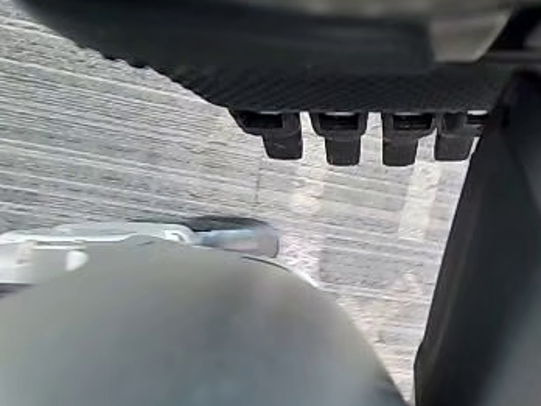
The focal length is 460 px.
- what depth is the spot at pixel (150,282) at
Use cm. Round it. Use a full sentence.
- The spot at pixel (150,282) appears at a camera distance of 10 cm.
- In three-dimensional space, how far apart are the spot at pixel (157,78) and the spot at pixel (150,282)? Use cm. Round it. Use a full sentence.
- The segment joining the spot at pixel (157,78) and the spot at pixel (150,282) has a length of 56 cm.
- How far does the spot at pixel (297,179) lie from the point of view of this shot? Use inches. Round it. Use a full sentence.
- The spot at pixel (297,179) sits 25 in from the camera.
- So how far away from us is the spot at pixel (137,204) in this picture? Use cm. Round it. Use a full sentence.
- The range from the camera to the spot at pixel (137,204) is 62 cm.
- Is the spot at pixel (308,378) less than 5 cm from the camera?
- no
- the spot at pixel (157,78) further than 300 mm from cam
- yes
